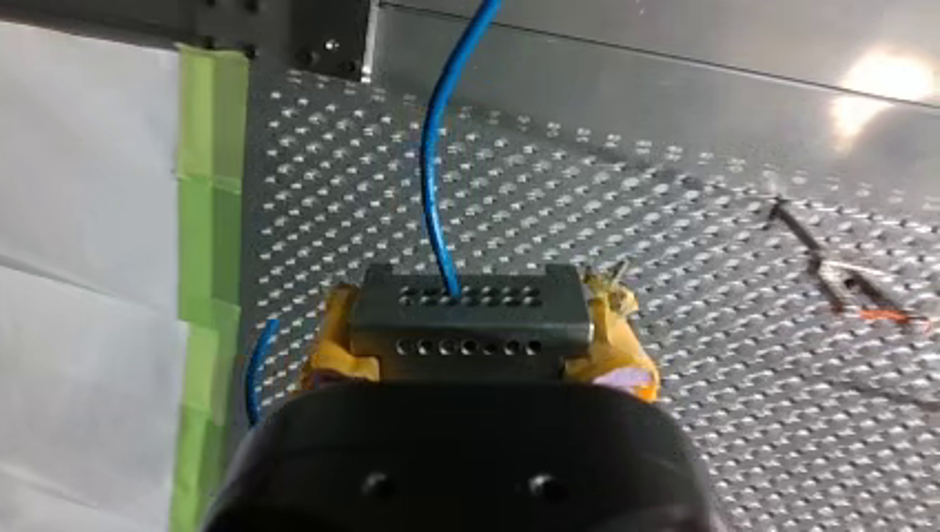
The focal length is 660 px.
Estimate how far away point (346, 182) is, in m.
0.473
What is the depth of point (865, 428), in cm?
48.1
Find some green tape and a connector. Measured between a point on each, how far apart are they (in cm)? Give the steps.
Green tape: pixel (207, 167), depth ≈ 48.5 cm
Connector: pixel (471, 318), depth ≈ 12.0 cm
Offset across the image ≈ 20.9 cm
Depth offset = 48.5 − 12.0 = 36.5 cm
Total distance = √(offset across the image² + depth offset²) = √(20.9² + 36.5²) = 42.1 cm
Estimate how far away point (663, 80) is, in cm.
41.5
